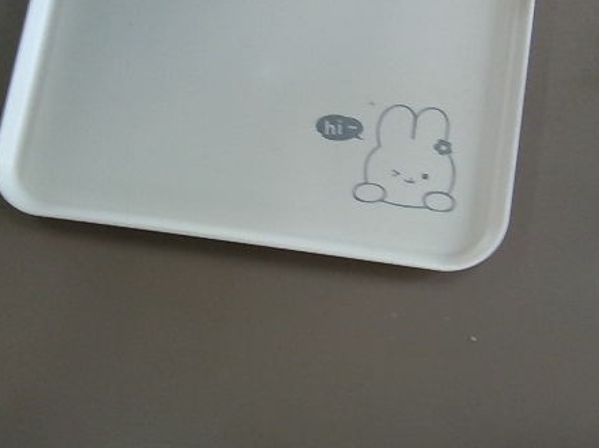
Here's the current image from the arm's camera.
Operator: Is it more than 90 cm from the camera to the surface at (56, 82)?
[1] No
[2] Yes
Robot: 1
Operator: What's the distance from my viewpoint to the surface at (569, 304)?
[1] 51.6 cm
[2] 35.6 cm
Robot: 2
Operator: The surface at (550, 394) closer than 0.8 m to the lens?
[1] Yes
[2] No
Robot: 1
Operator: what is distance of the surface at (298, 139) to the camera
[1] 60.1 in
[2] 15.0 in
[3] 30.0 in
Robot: 2
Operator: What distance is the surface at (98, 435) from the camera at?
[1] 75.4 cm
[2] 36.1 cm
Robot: 2
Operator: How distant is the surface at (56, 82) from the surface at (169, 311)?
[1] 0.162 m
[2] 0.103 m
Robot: 1
